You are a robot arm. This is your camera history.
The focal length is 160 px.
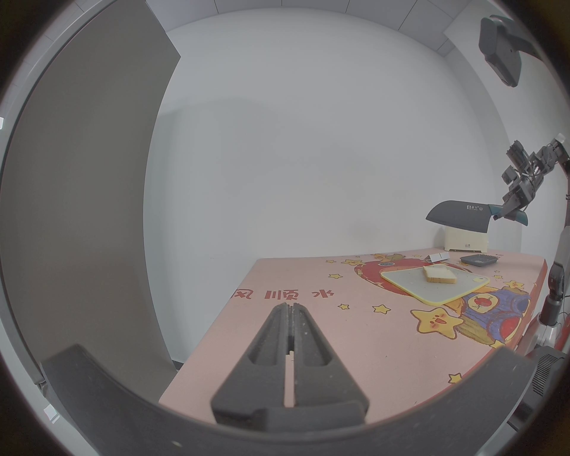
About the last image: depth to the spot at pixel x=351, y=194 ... 0.641 m
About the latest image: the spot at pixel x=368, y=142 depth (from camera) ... 0.638 m
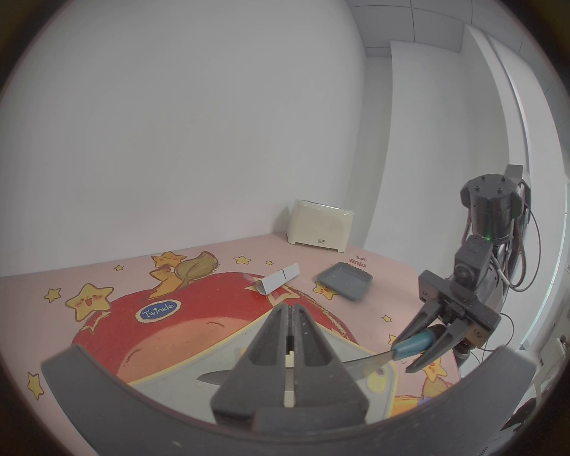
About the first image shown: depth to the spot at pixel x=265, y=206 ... 0.626 m
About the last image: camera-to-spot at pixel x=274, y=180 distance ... 0.563 m
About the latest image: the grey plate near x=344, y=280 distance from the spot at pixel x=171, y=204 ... 0.445 m
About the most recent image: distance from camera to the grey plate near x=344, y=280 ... 0.365 m
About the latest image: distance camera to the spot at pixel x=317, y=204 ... 0.553 m
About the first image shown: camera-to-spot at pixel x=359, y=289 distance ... 0.304 m
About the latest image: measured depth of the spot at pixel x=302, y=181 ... 0.719 m
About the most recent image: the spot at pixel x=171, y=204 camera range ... 0.293 m
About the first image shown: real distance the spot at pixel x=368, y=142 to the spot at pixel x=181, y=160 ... 0.887 m
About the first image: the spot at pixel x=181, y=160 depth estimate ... 0.603 m
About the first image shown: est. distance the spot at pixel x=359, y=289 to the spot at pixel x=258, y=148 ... 0.634 m
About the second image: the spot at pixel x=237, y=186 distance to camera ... 0.438 m
